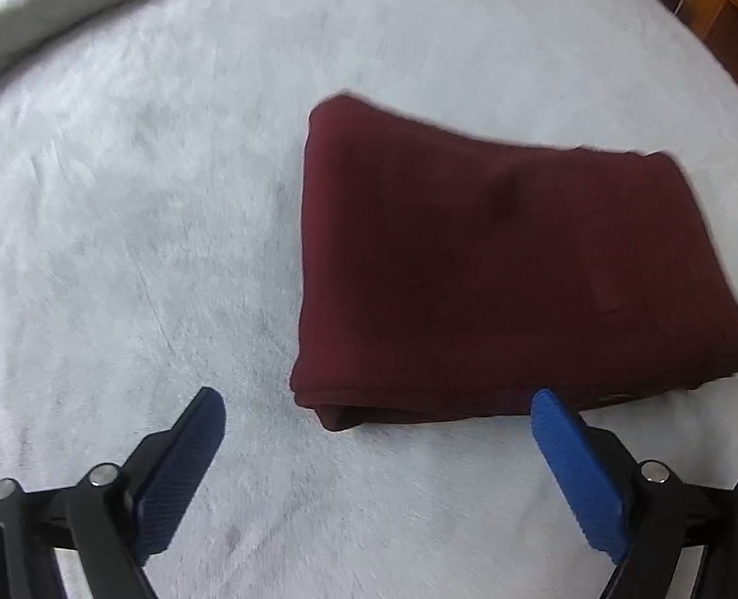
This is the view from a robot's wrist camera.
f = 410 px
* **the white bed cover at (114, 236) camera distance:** 259 mm
